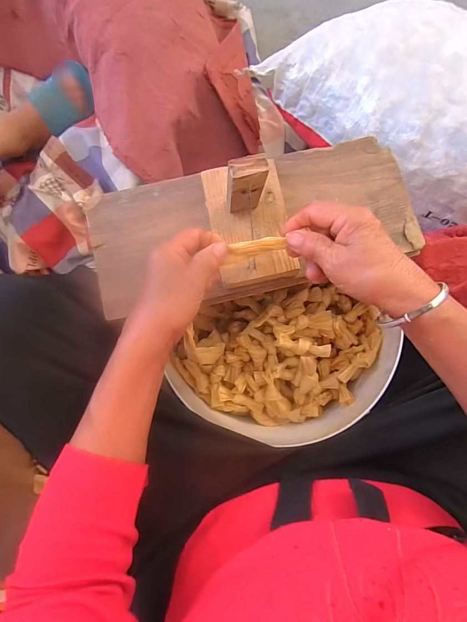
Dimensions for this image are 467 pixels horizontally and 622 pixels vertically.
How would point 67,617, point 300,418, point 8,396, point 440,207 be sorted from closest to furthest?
point 67,617 < point 8,396 < point 300,418 < point 440,207

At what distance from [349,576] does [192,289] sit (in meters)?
0.239

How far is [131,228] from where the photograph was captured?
41.9cm

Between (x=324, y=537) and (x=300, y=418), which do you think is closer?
(x=324, y=537)

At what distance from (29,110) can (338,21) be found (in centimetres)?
58.8

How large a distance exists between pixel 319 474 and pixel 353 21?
685mm

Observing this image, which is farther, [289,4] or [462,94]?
[289,4]

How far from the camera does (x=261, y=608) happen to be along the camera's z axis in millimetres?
217

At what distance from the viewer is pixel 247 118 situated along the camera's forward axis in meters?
0.688

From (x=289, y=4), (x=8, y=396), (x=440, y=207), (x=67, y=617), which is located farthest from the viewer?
(x=289, y=4)

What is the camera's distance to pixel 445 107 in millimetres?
505

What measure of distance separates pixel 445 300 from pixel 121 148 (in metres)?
0.559

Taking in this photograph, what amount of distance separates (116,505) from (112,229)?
29.6cm

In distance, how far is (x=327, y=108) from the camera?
59.3cm

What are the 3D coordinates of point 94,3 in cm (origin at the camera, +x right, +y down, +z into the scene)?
(-23.0, -50.8, 56.5)

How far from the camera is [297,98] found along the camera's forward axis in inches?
24.35

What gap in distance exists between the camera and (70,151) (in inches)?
25.59

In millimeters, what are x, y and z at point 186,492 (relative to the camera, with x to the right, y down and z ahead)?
(-48, 186, 351)

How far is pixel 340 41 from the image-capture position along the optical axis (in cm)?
56.0

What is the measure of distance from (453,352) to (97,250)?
1.247ft

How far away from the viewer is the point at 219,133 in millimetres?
714

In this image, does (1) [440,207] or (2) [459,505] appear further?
(1) [440,207]

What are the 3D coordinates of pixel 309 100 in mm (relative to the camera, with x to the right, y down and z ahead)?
(134, -374, 607)
